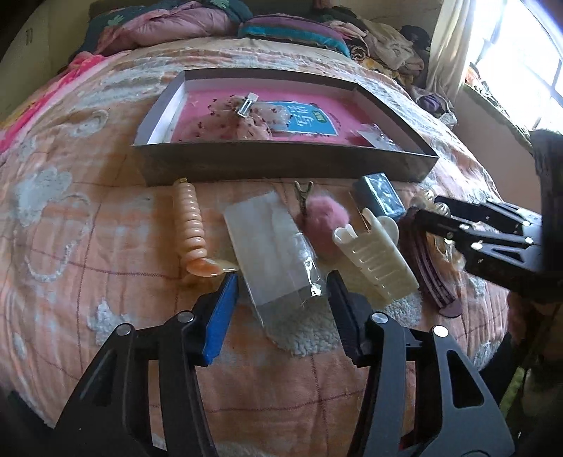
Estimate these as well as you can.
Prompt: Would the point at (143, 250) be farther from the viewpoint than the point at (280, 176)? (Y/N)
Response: N

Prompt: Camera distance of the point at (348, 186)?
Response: The camera is 18.7 centimeters from the point at (348, 186).

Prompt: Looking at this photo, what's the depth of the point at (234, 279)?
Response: The camera is 11.0 centimeters from the point at (234, 279).

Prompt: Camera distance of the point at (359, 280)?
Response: Around 13.1 centimeters.

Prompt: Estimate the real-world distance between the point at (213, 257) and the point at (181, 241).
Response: Best guess: 2.2 centimeters.

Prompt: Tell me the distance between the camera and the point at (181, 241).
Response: It's 11.9 centimeters away.

